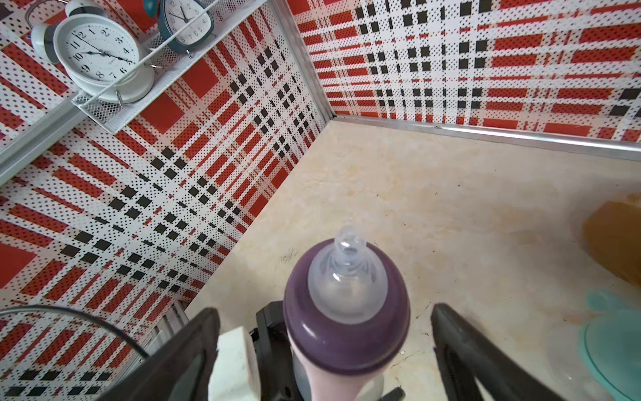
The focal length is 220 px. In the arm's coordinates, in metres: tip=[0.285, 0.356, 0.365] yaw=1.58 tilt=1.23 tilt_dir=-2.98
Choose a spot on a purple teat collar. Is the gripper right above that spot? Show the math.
Purple teat collar: pixel (347, 333)
Going straight down, the gripper lands at: (417, 389)
Offset right in the picture ≈ 0.008 m (measured parallel to the ground, though from here the point appears left of the landing spot)
Offset up in the picture ≈ -0.002 m
Picture right, in the arm's axes = (cos(yaw), sin(yaw)) = (cos(1.58), sin(1.58)) = (-0.009, 1.000)
Picture up, in the arm's axes = (-sin(yaw), cos(yaw)) = (-1.000, -0.009)
Move = offset right × picture right + offset up × picture up = 0.008 × (-0.009, 1.000) + (-0.002) × (-1.000, -0.009) = (0.002, 0.008) m
Target = tip + move = (0.285, 0.356) + (0.002, 0.008) = (0.287, 0.364) m
Distance to move = √(0.002² + 0.008²) = 0.008 m
Lined up (within 0.02 m)? 0.008 < 0.02, so yes
